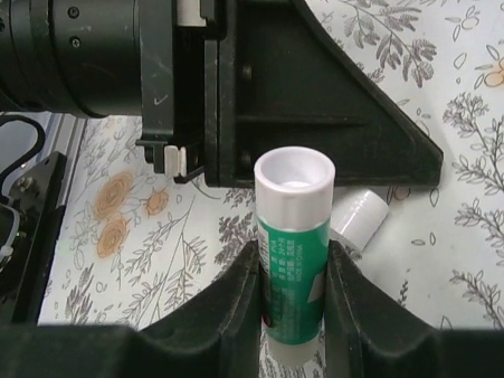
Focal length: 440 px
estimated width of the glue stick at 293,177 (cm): 2
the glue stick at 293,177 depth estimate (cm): 11
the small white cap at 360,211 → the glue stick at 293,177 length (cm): 7
